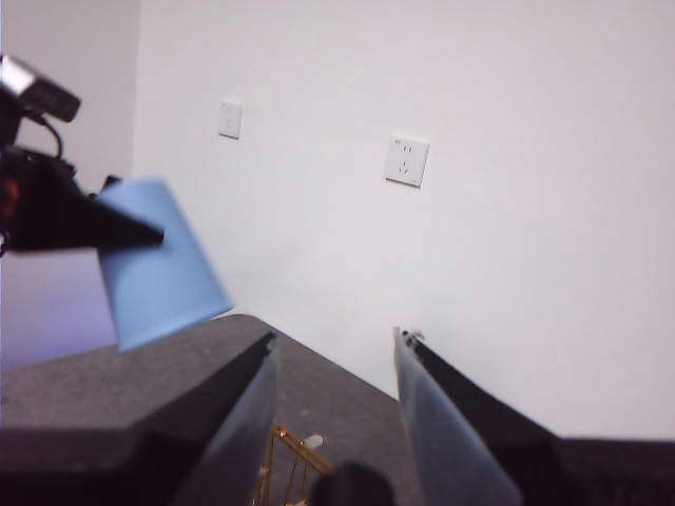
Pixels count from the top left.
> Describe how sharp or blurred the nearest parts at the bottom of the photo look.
The nearest parts at the bottom are blurred and out of focus.
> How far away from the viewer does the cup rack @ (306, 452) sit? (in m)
0.579 m
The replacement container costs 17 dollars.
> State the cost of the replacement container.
The replacement container costs 17 dollars.
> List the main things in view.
In view are a light blue container held by a dark robot gripper, a gold-coloured wire rack, a dark grey surface, two white wall fittings, a pale wall and the camera's own gripper fingers.
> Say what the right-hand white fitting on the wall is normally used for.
Plugging in electrical devices
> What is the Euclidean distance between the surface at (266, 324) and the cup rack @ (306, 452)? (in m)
0.684 m
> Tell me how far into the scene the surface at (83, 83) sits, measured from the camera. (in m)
1.194 m
